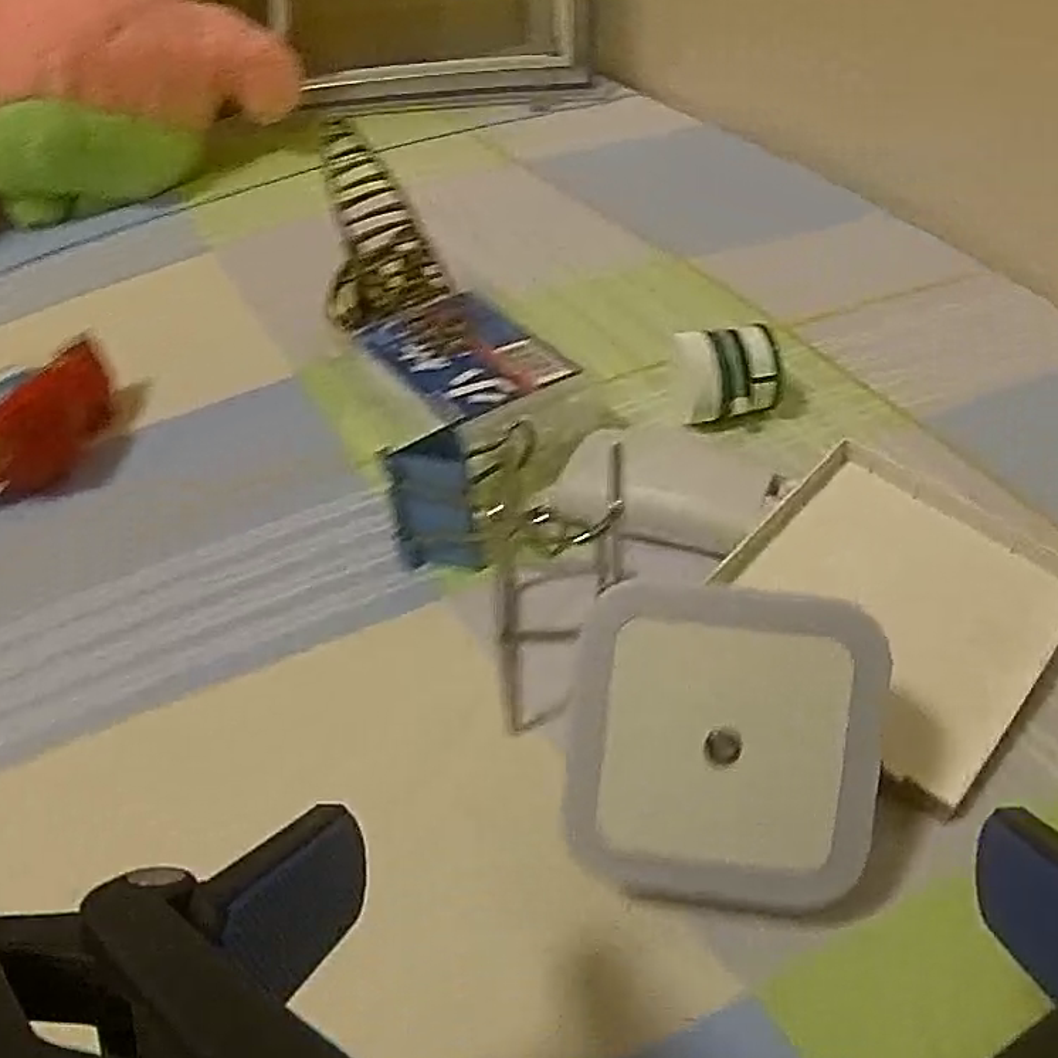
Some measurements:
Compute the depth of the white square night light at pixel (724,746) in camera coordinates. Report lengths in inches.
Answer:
About 8.4in.
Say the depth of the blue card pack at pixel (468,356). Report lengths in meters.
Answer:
About 0.337m from the camera.
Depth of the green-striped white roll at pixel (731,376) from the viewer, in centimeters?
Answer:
That's 34.4cm.
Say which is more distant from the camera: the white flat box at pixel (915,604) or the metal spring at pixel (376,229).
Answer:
The metal spring lies farther out.
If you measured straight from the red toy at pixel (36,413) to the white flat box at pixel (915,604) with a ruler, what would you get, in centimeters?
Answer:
approx 29.5cm
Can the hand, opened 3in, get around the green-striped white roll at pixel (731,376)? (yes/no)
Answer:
yes
